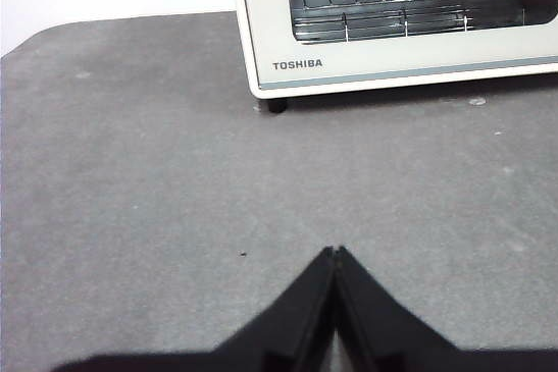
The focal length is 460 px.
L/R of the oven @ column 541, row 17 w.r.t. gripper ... Right.
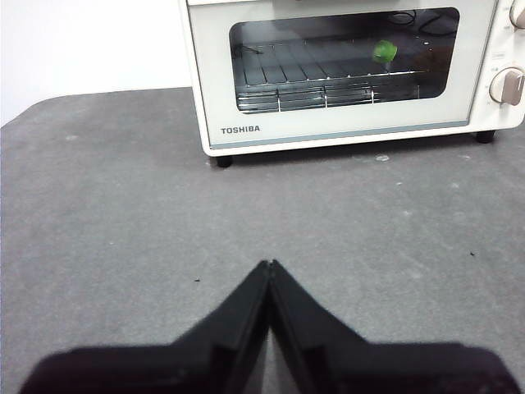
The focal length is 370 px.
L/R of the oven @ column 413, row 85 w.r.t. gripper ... Right.
